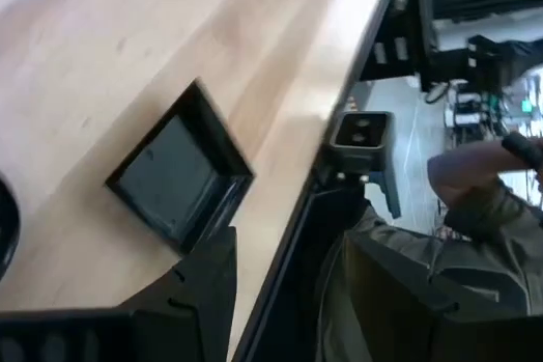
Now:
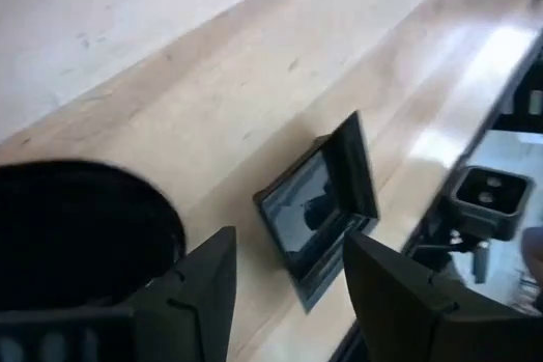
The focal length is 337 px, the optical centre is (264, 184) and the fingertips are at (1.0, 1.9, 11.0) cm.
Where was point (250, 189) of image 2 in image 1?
[106, 174]
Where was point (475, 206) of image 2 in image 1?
[351, 148]
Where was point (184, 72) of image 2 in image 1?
out of view
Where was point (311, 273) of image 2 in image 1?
[196, 240]
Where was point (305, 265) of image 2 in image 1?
[187, 235]
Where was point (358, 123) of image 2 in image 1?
[201, 92]
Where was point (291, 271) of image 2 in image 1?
[173, 244]
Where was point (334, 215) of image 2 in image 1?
[210, 182]
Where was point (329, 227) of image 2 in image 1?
[207, 194]
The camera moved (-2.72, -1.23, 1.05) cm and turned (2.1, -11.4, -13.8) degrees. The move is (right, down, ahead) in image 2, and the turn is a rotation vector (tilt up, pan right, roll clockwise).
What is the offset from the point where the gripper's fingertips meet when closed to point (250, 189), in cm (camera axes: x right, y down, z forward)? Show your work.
Match in image 1: (106, 174)
Lens distortion: small
Without the rotation = (106, 174) rotated by (-2.1, 11.4, 13.8) degrees = (186, 159)
Disparity in x = 186 - 250 = -64 px
Pixels from centre = 186 - 264 = -78 px
Depth = (focal length * move right - pixels from centre * move ahead) / disparity = (337 * (-2.72) - (-78) * 1.05) / (-64) = (-916.64 - (-81.9)) / (-64) = -834.74 / (-64) = 13.0 cm
Right of the camera = (x - centre x) * depth / focal length = (250 - 264) * 13.0 / 337 = -0.5 cm
Down from the camera = (y - centre y) * depth / focal length = (189 - 184) * 13.0 / 337 = 0.2 cm
Offset = (right, down, depth) - fingertips = (-0.5, 0.2, 13.0) - (1.0, 1.9, 11.0) = (-1.5, -1.7, 2.0) cm
Between the fingers? no
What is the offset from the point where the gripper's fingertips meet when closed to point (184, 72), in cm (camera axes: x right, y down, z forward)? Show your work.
Match in image 1: out of view, so can't triangulate
Depth by eye: about 10.2 cm
Right of the camera = (x - centre x) * depth / focal length = (184 - 264) * 10.2 / 337 = -2.4 cm
Down from the camera = (y - centre y) * depth / focal length = (72 - 184) * 10.2 / 337 = -3.4 cm
Offset = (right, down, depth) - fingertips = (-2.4, -3.4, 10.2) - (1.0, 1.9, 11.0) = (-3.4, -5.3, -0.8) cm
Between the fingers? no
